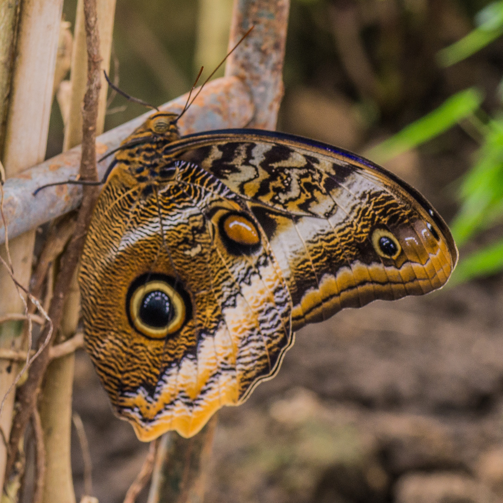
the owl butterfly at pixel column 236, row 263 to the spot at pixel column 269, row 175 straight line: 21 millimeters.
the green leaf at pixel column 428, row 125 to the spot at pixel column 216, row 343 straight line: 103 millimeters.
the spot at pixel column 31, row 110 to the spot at pixel column 19, row 303 straight line: 36 millimeters.
the owl butterfly at pixel column 236, row 263 depth: 191 millimeters.
